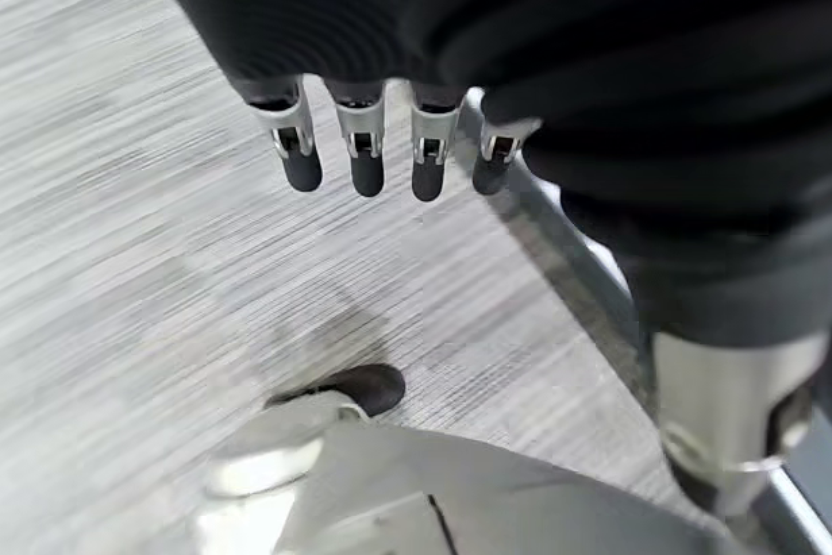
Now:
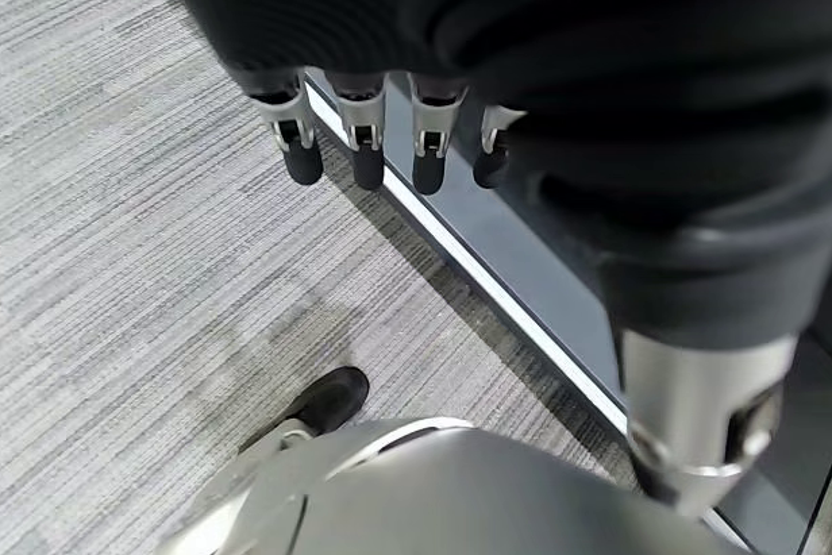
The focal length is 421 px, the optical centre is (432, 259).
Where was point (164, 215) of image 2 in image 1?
[361, 225]
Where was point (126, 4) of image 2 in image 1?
hidden
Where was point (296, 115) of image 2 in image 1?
on the gripper
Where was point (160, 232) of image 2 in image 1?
[356, 240]
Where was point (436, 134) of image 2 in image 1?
on the gripper
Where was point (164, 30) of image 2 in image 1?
hidden
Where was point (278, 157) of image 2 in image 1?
[465, 182]
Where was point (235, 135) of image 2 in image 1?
hidden
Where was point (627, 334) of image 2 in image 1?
on the gripper
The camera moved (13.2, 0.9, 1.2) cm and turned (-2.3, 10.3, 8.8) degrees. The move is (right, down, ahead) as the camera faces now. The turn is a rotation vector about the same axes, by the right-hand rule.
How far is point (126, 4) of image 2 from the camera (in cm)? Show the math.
Match in image 1: hidden, so can't triangulate
Depth by eye ≈ 59.9 cm
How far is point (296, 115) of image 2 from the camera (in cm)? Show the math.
Match in image 1: it moves with the camera, so can't triangulate
Depth by eye ≈ 14.3 cm
